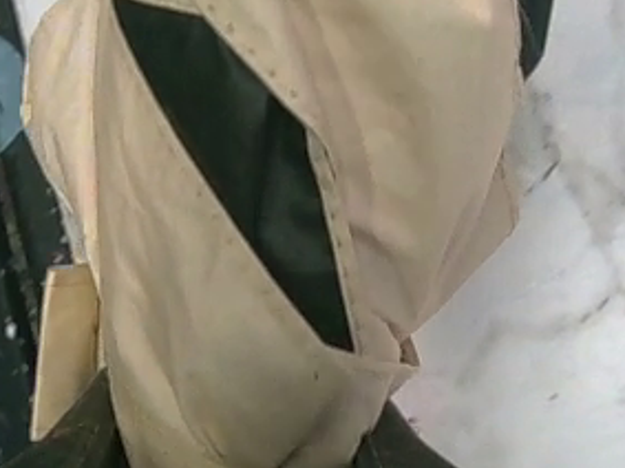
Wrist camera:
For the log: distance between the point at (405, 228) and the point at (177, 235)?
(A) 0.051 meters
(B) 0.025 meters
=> (B)
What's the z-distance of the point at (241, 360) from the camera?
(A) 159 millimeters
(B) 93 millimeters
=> (B)
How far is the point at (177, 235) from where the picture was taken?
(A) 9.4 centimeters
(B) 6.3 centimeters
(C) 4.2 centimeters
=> (A)
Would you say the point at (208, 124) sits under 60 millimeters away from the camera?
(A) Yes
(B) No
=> (B)
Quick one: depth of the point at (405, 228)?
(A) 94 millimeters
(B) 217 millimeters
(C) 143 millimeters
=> (A)
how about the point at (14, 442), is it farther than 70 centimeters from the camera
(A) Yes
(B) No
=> (B)
